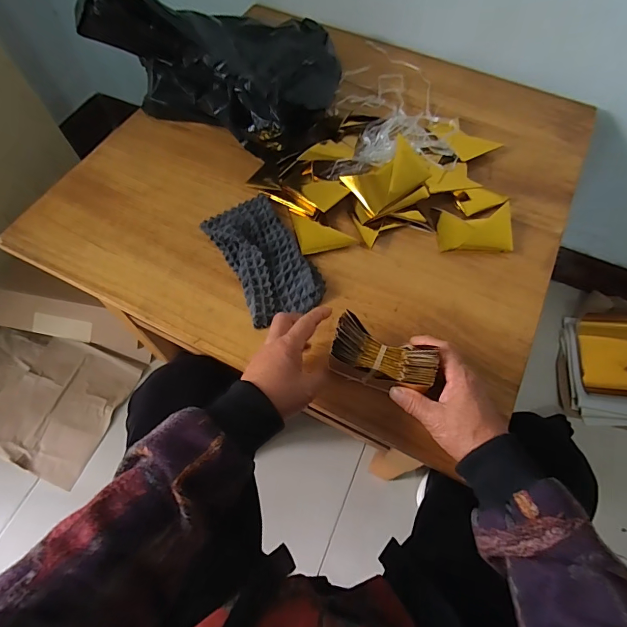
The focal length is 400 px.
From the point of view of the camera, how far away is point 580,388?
35.35 inches

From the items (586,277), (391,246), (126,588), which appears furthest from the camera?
(586,277)

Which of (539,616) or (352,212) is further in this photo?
(352,212)

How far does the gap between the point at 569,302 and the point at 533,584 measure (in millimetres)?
897

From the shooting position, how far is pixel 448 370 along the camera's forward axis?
37.5 centimetres

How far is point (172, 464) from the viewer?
0.281m

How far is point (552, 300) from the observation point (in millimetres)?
1016

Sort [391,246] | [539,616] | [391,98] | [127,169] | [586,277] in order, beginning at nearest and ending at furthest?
[539,616] < [391,246] < [127,169] < [391,98] < [586,277]

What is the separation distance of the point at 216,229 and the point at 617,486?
3.009 ft

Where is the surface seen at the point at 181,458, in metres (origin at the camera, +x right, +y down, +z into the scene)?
(-0.095, 0.105, 0.285)

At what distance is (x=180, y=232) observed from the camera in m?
0.533

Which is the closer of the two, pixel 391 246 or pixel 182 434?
pixel 182 434

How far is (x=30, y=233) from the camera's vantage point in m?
0.525

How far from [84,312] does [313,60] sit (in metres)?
0.681

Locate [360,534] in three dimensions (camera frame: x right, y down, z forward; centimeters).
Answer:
(9.2, 43.1, 77.0)

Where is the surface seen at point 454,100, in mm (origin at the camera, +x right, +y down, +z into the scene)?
(235, -356, 660)

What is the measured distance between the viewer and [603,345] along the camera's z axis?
37.69 inches

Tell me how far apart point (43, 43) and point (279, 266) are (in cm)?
104.7

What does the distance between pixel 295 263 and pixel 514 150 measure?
0.392 metres

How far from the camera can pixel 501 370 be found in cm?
45.3

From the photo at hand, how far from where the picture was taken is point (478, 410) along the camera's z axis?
0.348 m

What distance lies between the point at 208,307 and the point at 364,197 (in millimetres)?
249

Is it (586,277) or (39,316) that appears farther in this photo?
(586,277)
